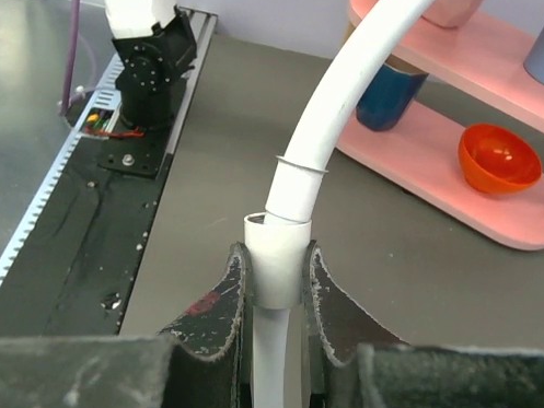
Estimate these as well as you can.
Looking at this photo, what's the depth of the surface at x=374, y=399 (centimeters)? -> 3.1 cm
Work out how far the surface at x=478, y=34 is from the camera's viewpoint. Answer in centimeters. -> 50.7 cm
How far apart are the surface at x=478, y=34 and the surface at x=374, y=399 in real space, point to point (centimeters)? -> 58.0 cm
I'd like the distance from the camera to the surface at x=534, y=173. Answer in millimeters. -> 541 mm
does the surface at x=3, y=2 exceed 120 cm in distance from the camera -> Nope
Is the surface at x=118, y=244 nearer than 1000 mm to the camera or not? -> Yep
